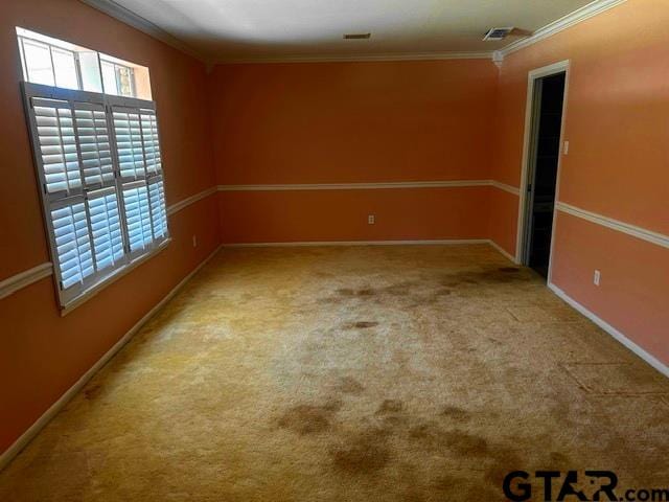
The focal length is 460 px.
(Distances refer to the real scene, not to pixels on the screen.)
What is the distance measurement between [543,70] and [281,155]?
3.10 metres

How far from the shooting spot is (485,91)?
5.65 m

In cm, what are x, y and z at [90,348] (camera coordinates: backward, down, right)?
(-285, 61, -152)

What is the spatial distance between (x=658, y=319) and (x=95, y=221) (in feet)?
11.6

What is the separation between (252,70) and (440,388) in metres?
4.49

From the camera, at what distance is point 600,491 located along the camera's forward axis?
188 centimetres

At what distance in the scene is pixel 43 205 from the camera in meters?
2.38

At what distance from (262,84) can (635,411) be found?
498cm

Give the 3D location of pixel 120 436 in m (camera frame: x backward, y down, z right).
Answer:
(-2.26, 0.92, -1.05)

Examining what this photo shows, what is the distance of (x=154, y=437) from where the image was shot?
2.25 meters

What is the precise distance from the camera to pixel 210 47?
480 centimetres

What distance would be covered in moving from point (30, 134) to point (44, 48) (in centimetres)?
71

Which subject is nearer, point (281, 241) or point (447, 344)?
point (447, 344)

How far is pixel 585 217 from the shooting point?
3.61 metres

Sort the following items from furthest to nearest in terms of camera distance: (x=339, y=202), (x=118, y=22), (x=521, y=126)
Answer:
(x=339, y=202)
(x=521, y=126)
(x=118, y=22)

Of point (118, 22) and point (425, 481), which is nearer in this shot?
point (425, 481)

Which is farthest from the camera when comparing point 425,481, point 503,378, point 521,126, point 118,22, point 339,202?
point 339,202

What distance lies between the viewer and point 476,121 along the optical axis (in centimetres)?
575

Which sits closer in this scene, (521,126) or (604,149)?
(604,149)

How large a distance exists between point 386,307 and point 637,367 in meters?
1.80

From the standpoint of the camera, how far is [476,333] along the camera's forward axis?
336 centimetres

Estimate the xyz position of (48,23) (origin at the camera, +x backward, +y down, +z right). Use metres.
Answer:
(-2.50, -1.24, -1.56)

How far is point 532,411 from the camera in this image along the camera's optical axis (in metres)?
2.40
